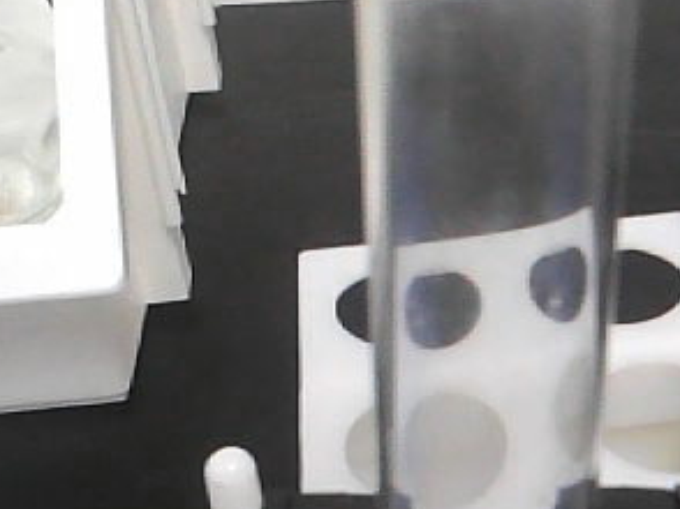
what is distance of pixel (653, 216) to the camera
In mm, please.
~356 millimeters.
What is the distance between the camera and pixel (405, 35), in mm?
~83 millimeters.
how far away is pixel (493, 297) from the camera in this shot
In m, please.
~0.090 meters.
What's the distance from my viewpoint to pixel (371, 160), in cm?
~9.0 centimeters.
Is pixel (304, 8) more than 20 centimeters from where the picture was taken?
Yep.
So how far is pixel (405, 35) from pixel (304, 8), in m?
~0.455 meters.
